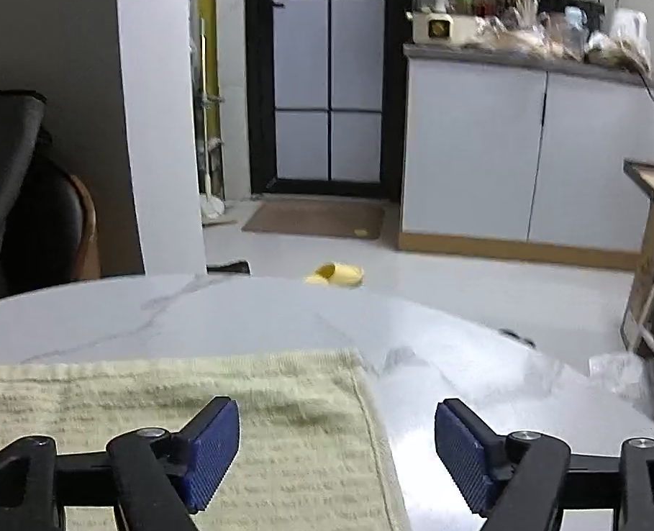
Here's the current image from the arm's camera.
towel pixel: [73, 429]
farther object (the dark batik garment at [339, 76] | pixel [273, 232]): dark batik garment not found
